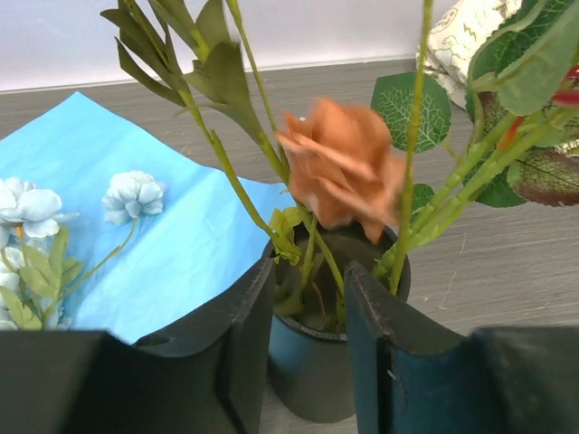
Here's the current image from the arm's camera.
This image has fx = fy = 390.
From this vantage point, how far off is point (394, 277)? About 16.3 centimetres.
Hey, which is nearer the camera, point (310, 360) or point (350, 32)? Point (310, 360).
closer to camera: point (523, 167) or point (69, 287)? Point (523, 167).
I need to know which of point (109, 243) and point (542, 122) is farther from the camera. Point (109, 243).
